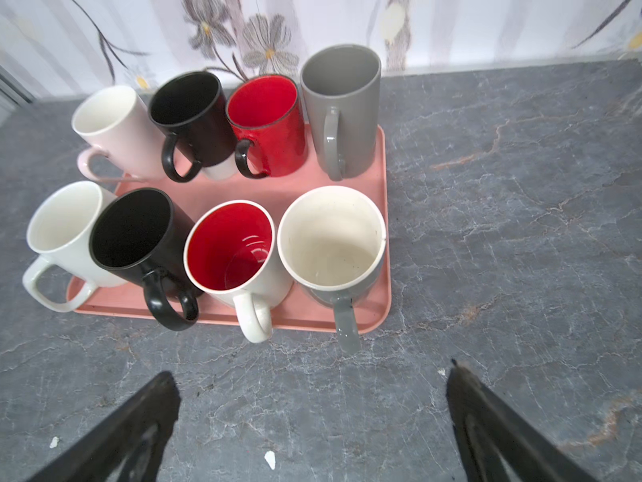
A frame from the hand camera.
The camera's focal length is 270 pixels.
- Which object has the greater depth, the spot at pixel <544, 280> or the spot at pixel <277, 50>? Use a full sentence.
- Between the spot at pixel <544, 280> and the spot at pixel <277, 50>, the one lying at greater depth is the spot at pixel <277, 50>.
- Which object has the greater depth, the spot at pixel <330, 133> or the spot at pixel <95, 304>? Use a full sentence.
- Between the spot at pixel <330, 133> and the spot at pixel <95, 304>, the one lying at greater depth is the spot at pixel <95, 304>.
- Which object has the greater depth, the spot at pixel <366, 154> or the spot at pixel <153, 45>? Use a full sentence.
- Between the spot at pixel <366, 154> and the spot at pixel <153, 45>, the one lying at greater depth is the spot at pixel <153, 45>.
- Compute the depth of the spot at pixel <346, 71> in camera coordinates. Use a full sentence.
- The spot at pixel <346, 71> appears at a camera distance of 0.289 m.
